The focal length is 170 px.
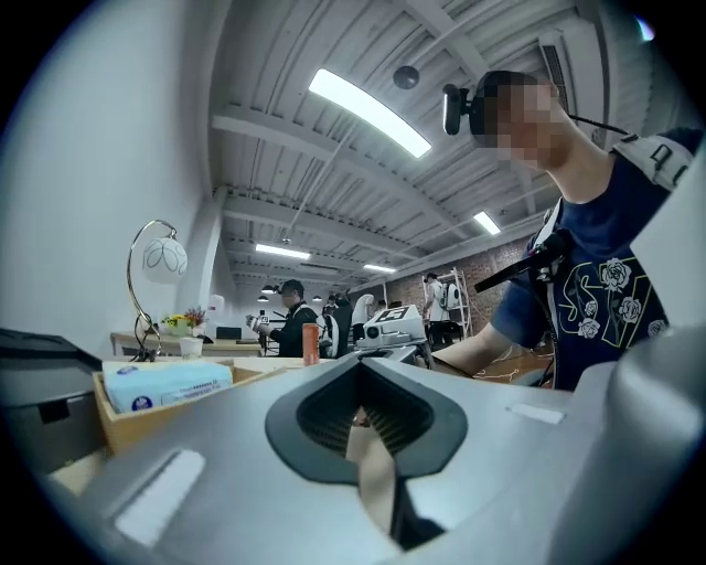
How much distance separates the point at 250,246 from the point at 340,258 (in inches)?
91.89

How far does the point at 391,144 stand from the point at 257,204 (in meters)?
2.185

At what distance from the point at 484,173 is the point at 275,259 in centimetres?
486.6

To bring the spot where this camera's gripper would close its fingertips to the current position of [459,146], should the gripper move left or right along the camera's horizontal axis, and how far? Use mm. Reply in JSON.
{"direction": "right", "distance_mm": 1320}

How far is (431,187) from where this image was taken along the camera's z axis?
232.5 centimetres

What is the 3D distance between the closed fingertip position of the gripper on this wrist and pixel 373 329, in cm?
13.3

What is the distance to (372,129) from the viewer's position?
4.885 ft

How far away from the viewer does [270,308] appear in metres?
4.477

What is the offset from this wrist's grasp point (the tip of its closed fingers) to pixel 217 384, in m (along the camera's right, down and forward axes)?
(-0.159, 0.063, 0.025)

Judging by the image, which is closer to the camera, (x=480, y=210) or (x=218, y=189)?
(x=218, y=189)

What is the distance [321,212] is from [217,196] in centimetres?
173.7

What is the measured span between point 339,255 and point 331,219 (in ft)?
4.815

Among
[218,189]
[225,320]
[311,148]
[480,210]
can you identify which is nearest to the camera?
[311,148]

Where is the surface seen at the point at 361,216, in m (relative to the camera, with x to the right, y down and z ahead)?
(0.131, -1.228, 3.116)

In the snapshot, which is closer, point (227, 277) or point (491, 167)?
point (491, 167)

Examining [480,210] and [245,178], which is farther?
[480,210]

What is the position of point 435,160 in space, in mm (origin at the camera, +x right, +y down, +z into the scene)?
(1089, -1616, 1840)

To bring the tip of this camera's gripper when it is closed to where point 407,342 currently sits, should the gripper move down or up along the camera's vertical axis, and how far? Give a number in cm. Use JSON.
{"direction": "down", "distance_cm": 3.1}

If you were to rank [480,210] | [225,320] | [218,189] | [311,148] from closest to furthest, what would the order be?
[311,148]
[218,189]
[480,210]
[225,320]

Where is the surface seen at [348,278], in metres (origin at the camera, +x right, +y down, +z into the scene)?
(-0.189, -0.038, 4.839)

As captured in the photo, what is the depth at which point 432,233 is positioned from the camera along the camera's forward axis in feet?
12.042

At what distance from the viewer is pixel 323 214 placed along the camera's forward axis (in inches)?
118.13

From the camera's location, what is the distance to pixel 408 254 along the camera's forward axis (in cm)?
420.6

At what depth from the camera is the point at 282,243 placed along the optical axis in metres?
3.681

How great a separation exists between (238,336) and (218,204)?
1982mm

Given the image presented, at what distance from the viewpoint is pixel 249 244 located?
11.898 ft

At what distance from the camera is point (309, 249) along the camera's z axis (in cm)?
406.7
